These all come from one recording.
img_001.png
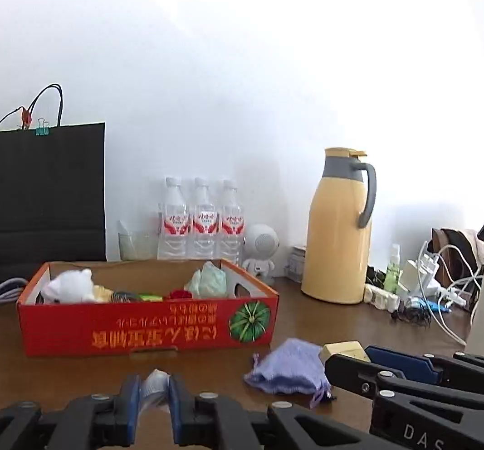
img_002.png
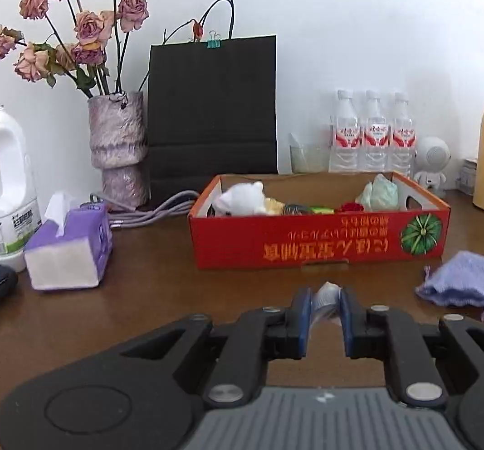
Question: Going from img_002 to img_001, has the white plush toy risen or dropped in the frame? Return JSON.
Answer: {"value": "dropped"}

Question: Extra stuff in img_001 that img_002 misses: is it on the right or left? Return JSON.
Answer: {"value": "right"}

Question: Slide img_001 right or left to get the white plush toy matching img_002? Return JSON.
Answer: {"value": "right"}

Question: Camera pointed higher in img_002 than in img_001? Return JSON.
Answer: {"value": "no"}

